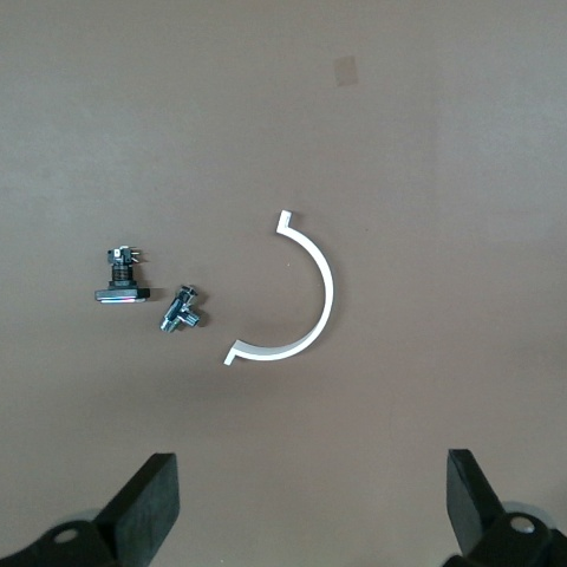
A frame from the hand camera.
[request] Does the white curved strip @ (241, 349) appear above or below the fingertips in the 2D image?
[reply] In the 2D image, the white curved strip @ (241, 349) is above the fingertips.
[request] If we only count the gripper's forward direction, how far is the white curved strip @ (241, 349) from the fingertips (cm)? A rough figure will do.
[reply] 38cm or so.
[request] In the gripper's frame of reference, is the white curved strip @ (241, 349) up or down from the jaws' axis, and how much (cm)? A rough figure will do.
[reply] It's 4cm down.
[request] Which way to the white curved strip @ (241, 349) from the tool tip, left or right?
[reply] For the white curved strip @ (241, 349), it's left.
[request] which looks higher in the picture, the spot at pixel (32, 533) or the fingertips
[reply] The fingertips are higher in the picture.
